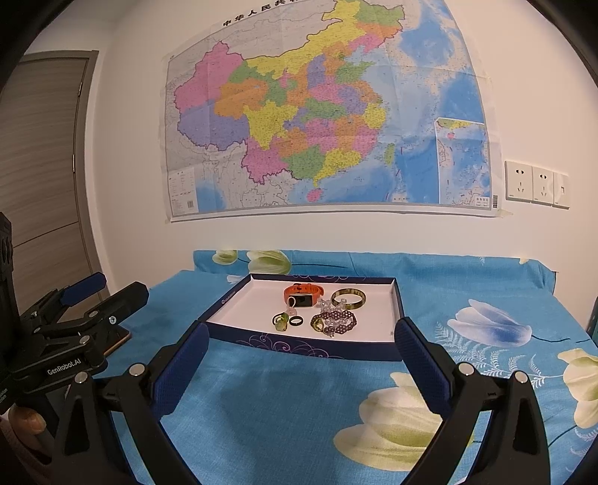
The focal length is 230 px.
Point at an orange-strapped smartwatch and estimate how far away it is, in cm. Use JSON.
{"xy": [302, 295], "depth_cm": 38.7}
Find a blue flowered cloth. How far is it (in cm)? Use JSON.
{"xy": [260, 416], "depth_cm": 19.3}
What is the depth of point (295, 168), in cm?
49.6
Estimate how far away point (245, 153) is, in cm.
52.4
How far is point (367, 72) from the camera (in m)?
0.361
